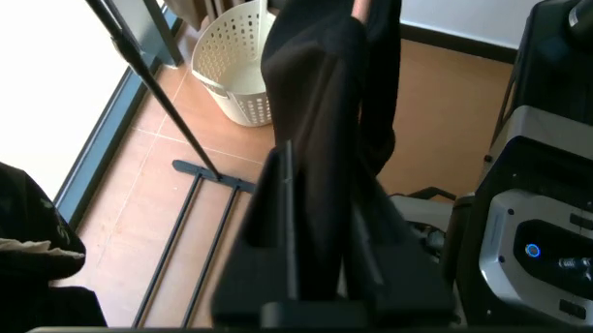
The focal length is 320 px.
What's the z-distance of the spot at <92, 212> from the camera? 1.3 m.
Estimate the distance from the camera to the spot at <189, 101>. 1.4 m.
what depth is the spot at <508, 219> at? 0.4 m.
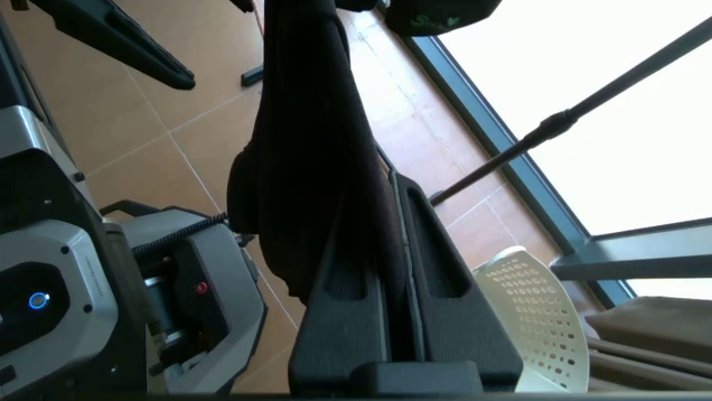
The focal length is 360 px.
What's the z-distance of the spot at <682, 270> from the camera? 0.9 m.
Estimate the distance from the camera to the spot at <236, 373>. 0.9 m.
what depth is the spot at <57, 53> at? 1.2 m.
